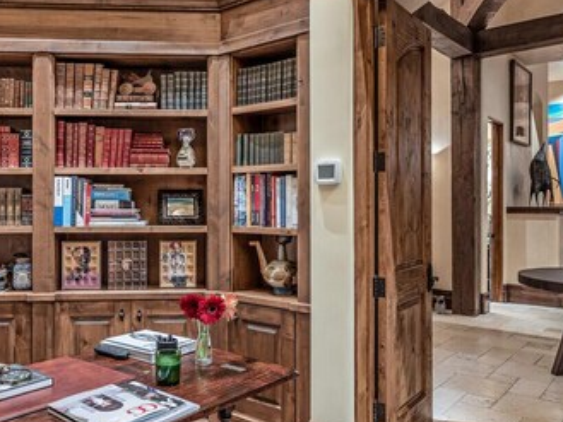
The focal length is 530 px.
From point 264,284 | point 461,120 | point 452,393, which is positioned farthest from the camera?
point 461,120

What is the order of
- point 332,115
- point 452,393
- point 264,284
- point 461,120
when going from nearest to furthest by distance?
point 332,115, point 264,284, point 452,393, point 461,120

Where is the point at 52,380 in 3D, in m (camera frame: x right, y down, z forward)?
(-0.78, 0.57, 1.73)

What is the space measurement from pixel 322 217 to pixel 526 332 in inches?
156

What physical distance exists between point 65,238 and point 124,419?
2084 millimetres

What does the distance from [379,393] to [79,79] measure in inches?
95.6

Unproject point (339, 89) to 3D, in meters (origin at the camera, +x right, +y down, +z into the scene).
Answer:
(0.27, -0.59, 2.60)

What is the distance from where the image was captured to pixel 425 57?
316cm

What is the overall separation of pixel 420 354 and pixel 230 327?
1.08 meters

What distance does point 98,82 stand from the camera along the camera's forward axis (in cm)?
312

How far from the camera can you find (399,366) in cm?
282

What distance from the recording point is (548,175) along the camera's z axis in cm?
851

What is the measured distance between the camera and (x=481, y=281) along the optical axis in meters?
6.54

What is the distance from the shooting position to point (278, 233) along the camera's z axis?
2930 mm

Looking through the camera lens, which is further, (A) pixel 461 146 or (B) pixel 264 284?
(A) pixel 461 146

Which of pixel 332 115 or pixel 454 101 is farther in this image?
pixel 454 101

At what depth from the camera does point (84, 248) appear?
124 inches

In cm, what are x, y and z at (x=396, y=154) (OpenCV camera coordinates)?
(57, -29, 277)

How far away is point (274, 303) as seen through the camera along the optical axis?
2869 millimetres

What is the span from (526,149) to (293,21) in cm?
656

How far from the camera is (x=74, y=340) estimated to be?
3.03m

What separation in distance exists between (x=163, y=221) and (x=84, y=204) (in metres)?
0.49

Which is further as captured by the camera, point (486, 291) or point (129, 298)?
point (486, 291)
